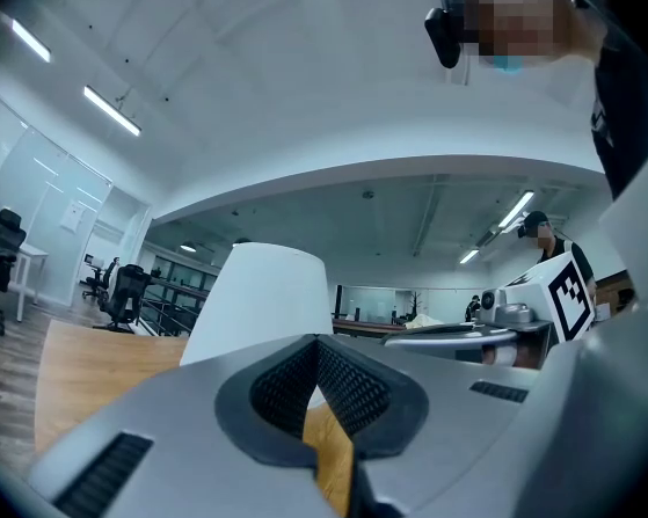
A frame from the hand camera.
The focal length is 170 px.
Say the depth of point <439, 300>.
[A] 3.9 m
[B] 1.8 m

[A] 3.9 m

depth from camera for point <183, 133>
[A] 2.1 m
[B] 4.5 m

[A] 2.1 m

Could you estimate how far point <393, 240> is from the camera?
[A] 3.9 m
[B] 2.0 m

[A] 3.9 m

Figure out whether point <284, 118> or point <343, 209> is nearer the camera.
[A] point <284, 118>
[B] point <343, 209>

[A] point <284, 118>

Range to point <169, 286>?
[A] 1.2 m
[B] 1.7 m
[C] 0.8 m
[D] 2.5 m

[B] 1.7 m

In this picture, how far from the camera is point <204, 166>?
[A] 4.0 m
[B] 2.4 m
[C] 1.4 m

[B] 2.4 m

